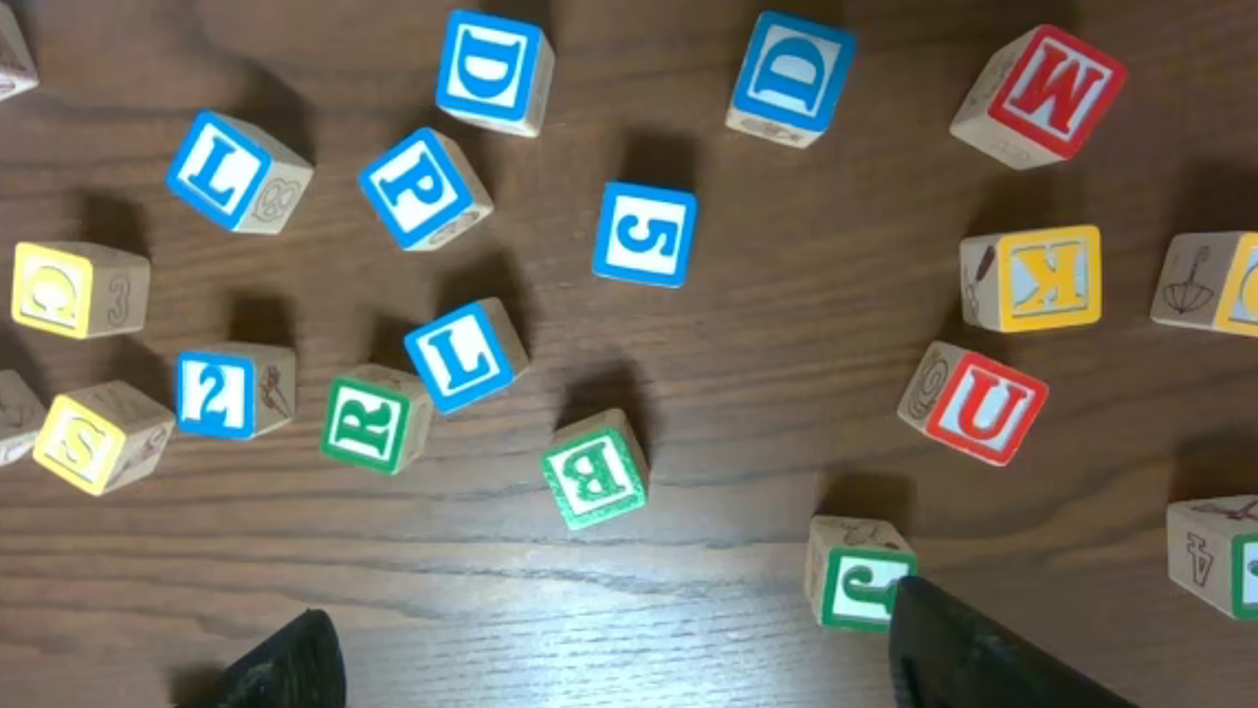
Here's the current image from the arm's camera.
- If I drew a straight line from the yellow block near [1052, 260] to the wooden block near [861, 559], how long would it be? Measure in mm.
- The distance is about 113 mm.
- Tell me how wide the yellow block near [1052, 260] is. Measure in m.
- roughly 0.030 m
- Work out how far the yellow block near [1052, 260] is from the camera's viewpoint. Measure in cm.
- It's 21.9 cm away.
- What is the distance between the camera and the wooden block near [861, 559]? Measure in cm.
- About 24.3 cm from the camera.
